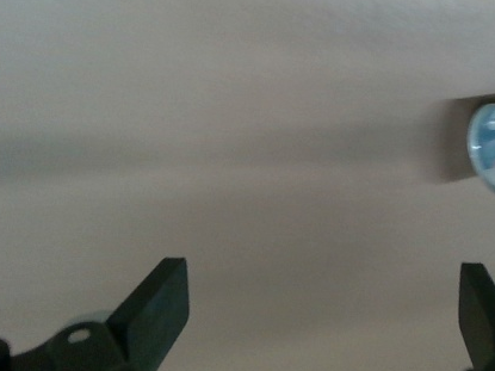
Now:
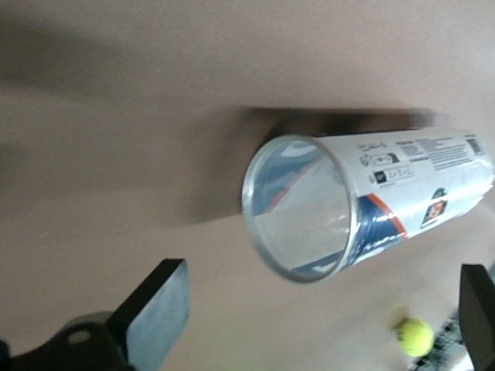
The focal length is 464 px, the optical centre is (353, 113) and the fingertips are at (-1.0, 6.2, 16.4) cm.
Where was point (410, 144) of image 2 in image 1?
out of view
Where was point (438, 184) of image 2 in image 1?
out of view
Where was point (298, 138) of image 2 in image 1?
[494, 108]
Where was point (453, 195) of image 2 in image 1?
out of view
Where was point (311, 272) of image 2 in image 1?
out of view
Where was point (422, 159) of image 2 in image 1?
out of view
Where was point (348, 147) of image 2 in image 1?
out of view
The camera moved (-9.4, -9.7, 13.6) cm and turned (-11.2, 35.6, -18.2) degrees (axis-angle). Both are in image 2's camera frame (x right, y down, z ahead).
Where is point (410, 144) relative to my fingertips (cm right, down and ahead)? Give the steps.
Same point in image 1: out of view, so can't triangulate
Depth ≈ 29.1 cm
Right of the camera = (x - centre x) · depth / focal length = (410 - 353) · 29.1 / 464 = 3.6 cm
Down from the camera = (y - centre y) · depth / focal length = (144 - 113) · 29.1 / 464 = 1.9 cm
From the fingertips = (right, down, depth) - fingertips = (3.6, 1.9, 29.1) - (-1.0, 6.2, 16.4) = (4.6, -4.3, 12.7) cm
Between the fingers? no
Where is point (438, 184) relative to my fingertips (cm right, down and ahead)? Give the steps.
Same point in image 1: out of view, so can't triangulate
Depth ≈ 29.4 cm
Right of the camera = (x - centre x) · depth / focal length = (438 - 353) · 29.4 / 464 = 5.4 cm
Down from the camera = (y - centre y) · depth / focal length = (184 - 113) · 29.4 / 464 = 4.5 cm
From the fingertips = (right, down, depth) - fingertips = (5.4, 4.5, 29.4) - (-1.0, 6.2, 16.4) = (6.4, -1.7, 13.0) cm
Between the fingers? no
